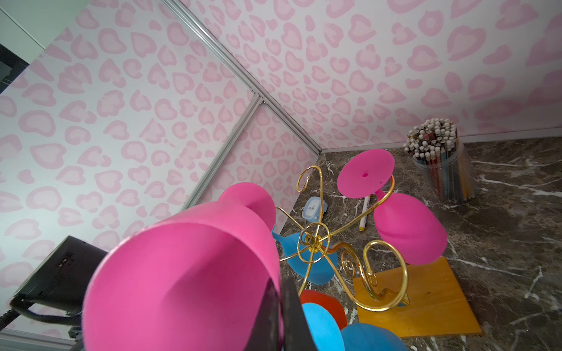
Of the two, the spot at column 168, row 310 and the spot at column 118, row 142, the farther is the spot at column 118, row 142.
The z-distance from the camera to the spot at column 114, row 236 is 65.5 cm.
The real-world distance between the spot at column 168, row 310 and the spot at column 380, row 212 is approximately 27.8 cm.
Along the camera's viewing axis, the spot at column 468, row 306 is 34.2 cm out.
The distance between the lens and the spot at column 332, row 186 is 78.7 cm.
